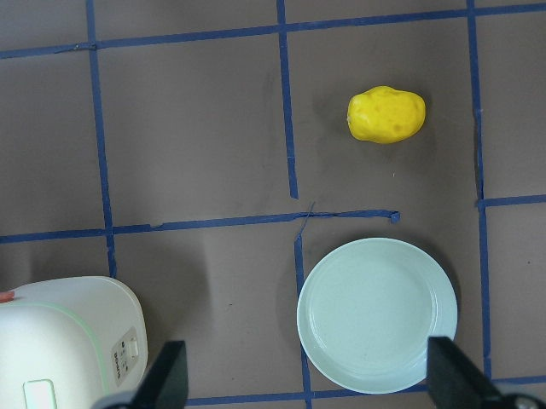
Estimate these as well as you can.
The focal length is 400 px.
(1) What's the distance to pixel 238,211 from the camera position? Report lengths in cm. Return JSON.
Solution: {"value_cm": 51}
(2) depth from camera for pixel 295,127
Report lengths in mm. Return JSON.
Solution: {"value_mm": 498}
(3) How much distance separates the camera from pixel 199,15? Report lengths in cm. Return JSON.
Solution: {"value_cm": 49}
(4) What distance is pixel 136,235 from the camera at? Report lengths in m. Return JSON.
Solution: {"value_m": 0.51}
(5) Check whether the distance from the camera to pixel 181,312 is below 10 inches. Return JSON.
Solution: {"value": false}
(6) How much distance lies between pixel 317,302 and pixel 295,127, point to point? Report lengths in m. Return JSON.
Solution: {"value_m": 0.22}
